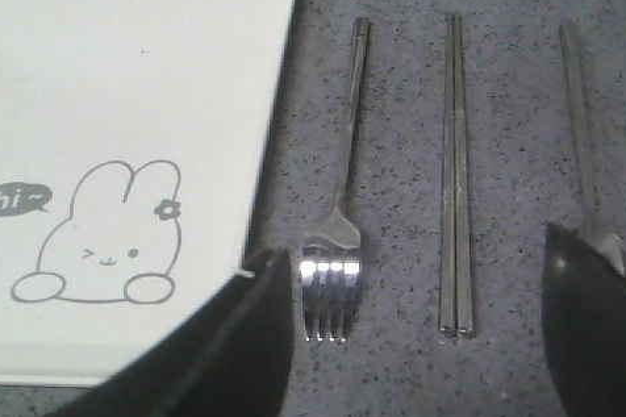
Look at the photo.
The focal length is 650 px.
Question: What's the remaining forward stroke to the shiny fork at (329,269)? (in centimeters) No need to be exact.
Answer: Approximately 14 centimetres.

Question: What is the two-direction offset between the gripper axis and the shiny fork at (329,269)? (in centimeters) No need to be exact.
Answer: You'd move 4 centimetres to the left and 9 centimetres down.

